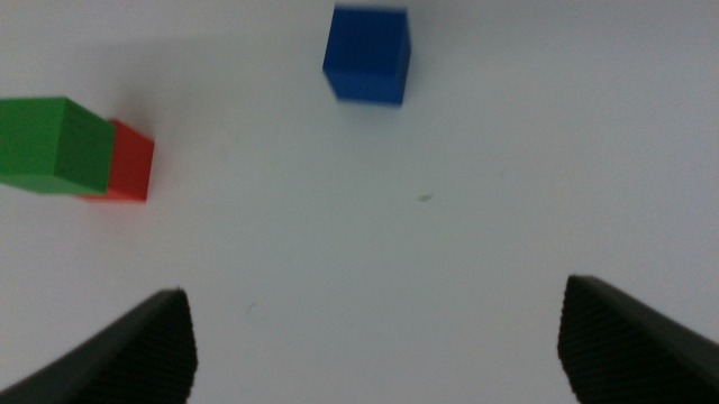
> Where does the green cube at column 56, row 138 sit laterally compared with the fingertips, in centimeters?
18.5 cm to the left.
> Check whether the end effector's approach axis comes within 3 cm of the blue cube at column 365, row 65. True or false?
False.
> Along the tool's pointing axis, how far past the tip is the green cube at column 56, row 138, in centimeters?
19.3 cm.
